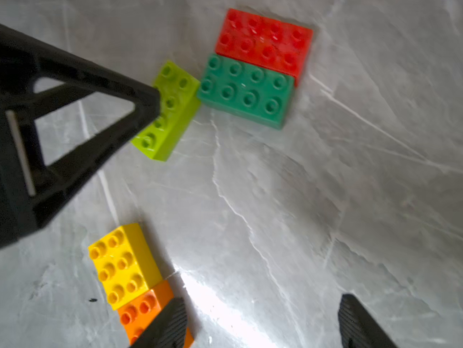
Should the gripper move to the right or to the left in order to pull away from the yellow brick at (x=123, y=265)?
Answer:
right
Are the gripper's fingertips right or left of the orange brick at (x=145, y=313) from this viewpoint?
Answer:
right
